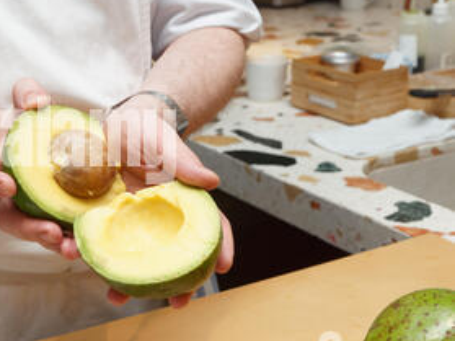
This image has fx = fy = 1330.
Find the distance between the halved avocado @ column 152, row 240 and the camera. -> Approximately 4.1 feet.
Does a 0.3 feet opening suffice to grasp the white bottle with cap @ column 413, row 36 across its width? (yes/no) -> yes
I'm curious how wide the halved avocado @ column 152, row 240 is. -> 0.3 feet, roughly.
